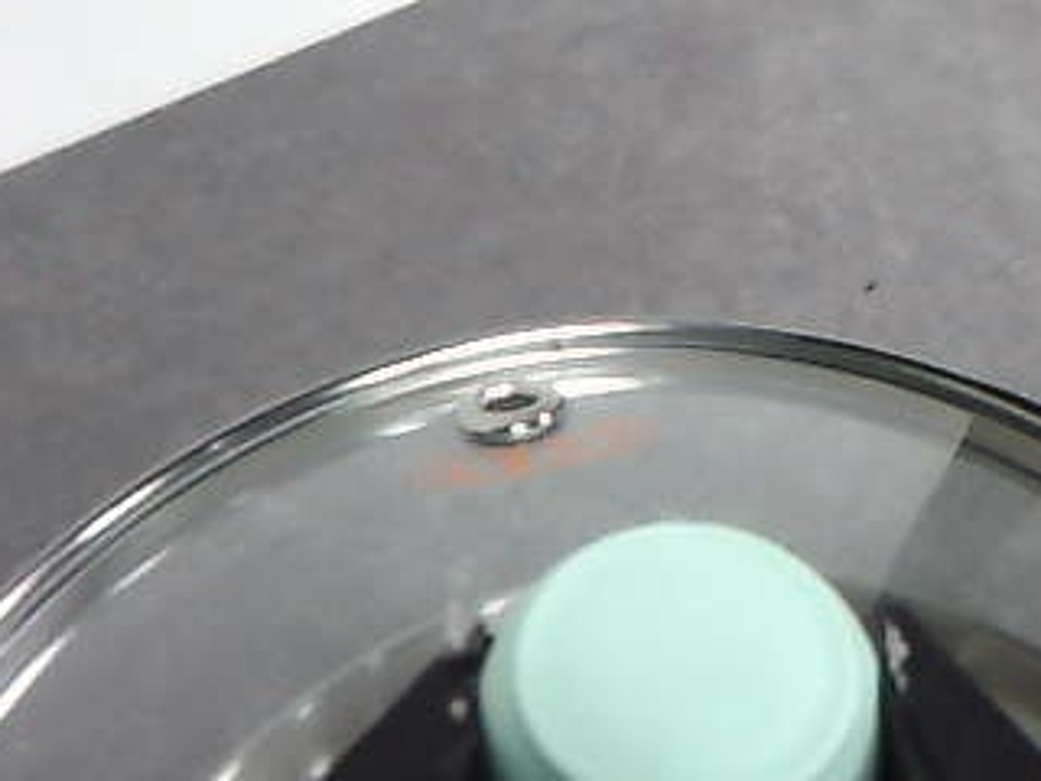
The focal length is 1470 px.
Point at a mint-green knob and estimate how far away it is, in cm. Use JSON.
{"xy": [678, 694], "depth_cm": 10.1}
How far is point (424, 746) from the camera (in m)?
0.105
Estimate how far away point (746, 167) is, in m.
0.586
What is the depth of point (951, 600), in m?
0.168
